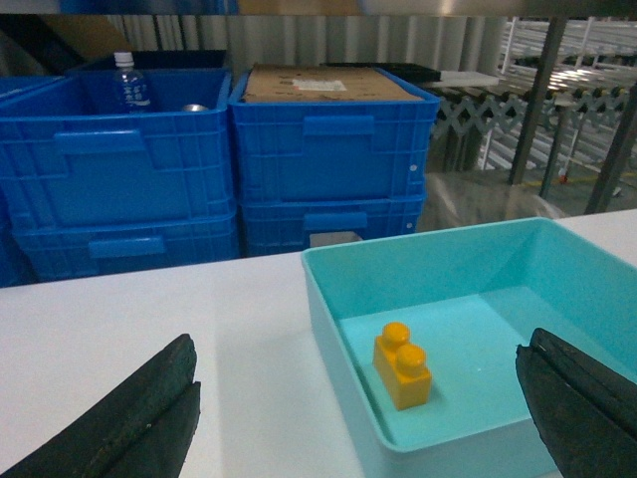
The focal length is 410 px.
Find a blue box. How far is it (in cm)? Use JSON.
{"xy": [328, 149], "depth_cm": 62.0}
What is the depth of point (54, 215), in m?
0.56
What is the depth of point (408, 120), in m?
0.61
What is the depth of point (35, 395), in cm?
39.1
